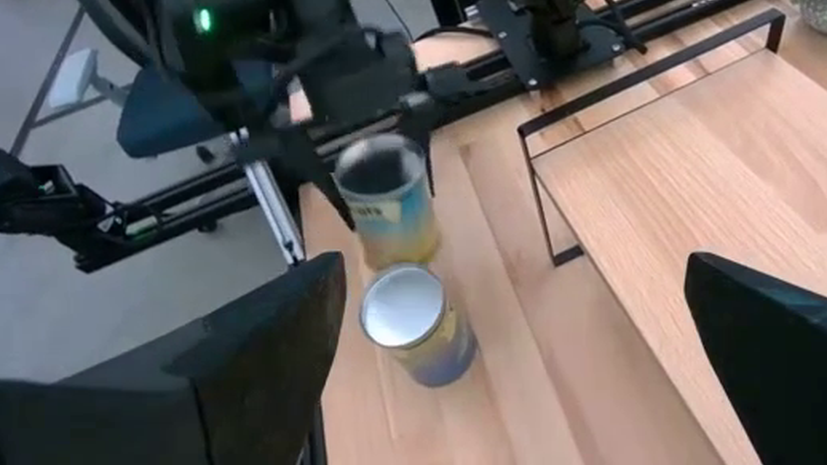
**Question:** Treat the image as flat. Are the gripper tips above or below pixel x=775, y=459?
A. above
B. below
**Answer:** A. above

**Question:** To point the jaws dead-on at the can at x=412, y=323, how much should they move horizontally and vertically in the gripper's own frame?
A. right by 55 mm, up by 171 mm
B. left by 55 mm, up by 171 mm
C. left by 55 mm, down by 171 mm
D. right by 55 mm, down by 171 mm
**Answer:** C. left by 55 mm, down by 171 mm

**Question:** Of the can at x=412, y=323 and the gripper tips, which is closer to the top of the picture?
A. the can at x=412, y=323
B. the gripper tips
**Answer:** B. the gripper tips

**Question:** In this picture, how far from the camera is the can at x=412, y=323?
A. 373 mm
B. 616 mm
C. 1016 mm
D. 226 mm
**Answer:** A. 373 mm

